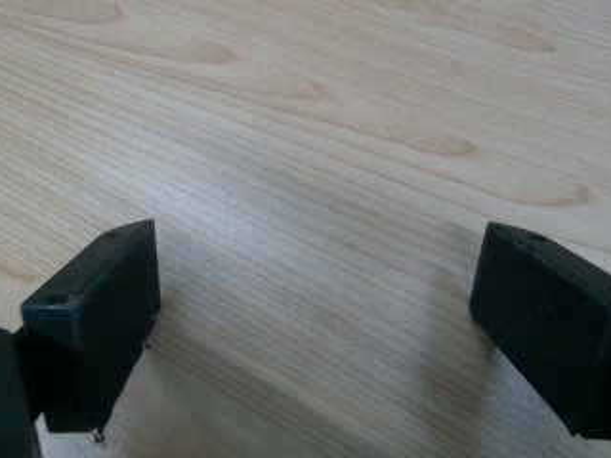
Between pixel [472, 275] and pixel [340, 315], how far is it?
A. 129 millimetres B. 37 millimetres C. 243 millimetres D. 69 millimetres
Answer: B
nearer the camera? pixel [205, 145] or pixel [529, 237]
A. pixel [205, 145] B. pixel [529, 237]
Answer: B
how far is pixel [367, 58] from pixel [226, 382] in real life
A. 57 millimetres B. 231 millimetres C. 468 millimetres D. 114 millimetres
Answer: D
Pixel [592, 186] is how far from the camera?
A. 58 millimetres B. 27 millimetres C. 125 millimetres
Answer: C
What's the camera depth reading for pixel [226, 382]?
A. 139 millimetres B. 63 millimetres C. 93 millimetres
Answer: C
